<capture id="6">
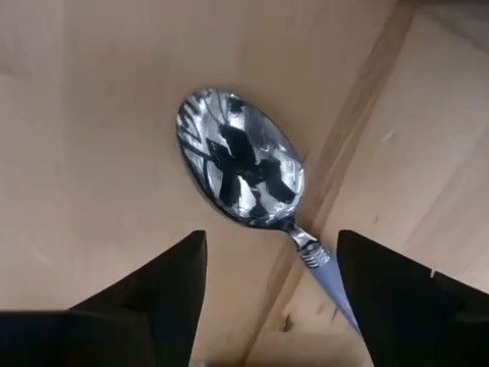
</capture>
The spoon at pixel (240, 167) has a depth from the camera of 110 mm.
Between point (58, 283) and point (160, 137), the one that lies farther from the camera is point (58, 283).
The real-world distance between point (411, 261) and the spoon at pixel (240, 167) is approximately 57 mm.
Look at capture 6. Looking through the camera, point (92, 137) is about 105 mm away.
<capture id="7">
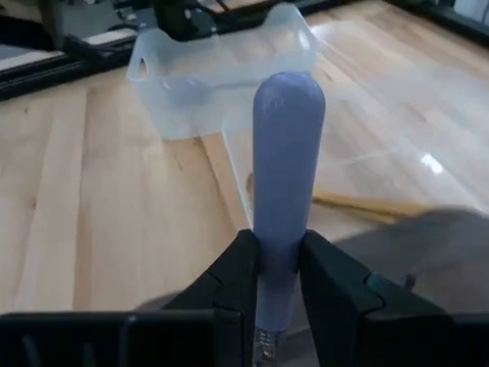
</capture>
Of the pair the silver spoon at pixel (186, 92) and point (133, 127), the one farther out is point (133, 127).
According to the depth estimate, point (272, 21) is 441 mm from the camera.
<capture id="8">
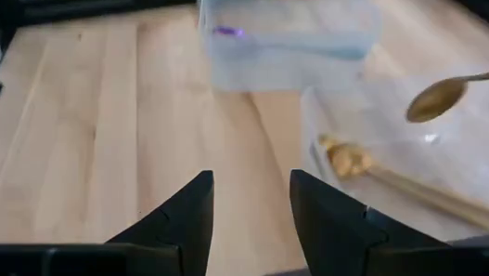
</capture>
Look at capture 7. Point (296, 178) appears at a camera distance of 88 mm.
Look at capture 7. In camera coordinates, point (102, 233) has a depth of 305 mm.
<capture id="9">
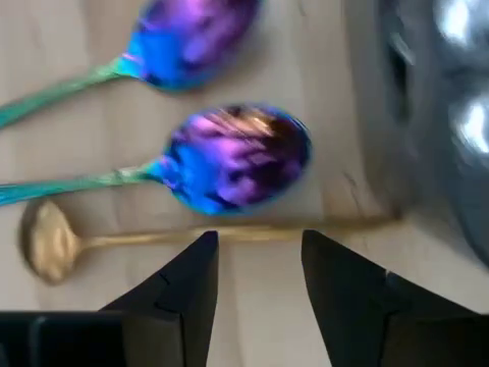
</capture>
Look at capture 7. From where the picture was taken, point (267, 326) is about 117 mm away.
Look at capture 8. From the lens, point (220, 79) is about 366 mm away.
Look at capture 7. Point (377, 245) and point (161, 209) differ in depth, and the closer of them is point (377, 245).
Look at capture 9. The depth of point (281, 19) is 145 mm.
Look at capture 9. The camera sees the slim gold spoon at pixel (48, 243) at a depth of 141 mm.
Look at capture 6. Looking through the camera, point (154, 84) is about 98 mm away.
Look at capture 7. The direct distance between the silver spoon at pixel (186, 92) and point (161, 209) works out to 126 mm.
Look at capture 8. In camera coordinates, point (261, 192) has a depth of 284 mm.
